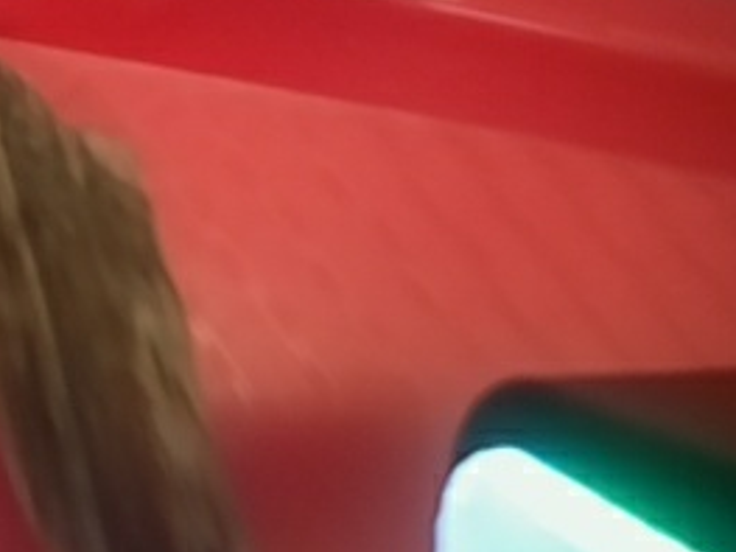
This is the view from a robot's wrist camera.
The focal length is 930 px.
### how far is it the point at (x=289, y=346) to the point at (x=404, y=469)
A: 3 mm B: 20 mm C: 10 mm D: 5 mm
B

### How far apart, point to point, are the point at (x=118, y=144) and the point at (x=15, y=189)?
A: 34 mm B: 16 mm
B

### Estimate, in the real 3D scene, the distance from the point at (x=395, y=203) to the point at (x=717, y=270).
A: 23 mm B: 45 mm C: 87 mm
B

